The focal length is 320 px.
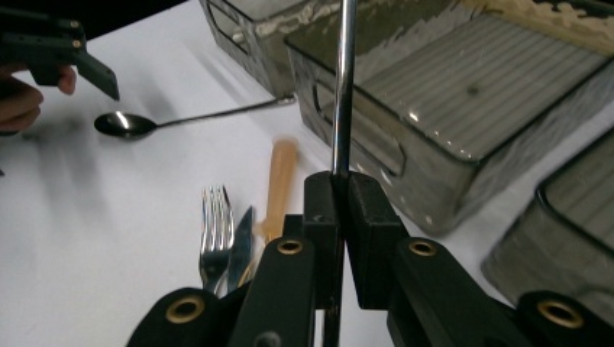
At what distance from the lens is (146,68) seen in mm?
364

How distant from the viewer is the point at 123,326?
0.614ft

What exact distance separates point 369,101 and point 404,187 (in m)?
0.055

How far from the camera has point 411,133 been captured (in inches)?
5.86

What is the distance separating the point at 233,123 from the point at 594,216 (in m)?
0.264

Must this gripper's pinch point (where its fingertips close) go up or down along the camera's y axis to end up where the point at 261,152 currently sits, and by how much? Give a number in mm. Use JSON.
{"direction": "up", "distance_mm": 26}

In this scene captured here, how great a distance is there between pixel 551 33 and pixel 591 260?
27.9 centimetres

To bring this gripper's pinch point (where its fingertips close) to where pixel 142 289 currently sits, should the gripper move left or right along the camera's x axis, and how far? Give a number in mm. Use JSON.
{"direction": "left", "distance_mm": 113}

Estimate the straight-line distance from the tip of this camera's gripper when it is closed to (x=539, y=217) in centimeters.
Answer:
8.1

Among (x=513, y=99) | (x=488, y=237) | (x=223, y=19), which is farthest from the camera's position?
(x=223, y=19)

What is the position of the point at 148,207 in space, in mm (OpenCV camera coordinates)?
(-121, 25, 240)

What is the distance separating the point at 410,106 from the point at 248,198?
0.154 metres

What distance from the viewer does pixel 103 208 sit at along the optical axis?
0.245 metres

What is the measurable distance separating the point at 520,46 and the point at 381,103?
22.2 cm

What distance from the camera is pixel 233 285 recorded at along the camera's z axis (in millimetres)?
187

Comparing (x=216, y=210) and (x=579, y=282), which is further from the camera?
(x=216, y=210)

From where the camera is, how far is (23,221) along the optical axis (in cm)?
25.0

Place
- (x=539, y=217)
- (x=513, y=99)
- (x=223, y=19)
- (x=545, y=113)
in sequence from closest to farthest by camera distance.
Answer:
(x=539, y=217) → (x=545, y=113) → (x=513, y=99) → (x=223, y=19)

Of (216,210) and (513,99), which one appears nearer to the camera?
(216,210)

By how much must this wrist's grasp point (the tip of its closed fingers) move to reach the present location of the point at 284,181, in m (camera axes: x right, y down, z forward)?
(-0.024, -0.004, 0.108)

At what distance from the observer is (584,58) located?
0.878ft

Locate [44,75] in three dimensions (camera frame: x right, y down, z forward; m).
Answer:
(-0.204, -0.077, 0.243)

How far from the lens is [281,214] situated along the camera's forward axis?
208 mm

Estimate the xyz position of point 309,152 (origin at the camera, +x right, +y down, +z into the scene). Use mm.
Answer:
(3, -18, 248)

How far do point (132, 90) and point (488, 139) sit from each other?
34.9 centimetres

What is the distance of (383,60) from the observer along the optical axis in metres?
0.288

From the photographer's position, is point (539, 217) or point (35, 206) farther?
point (35, 206)
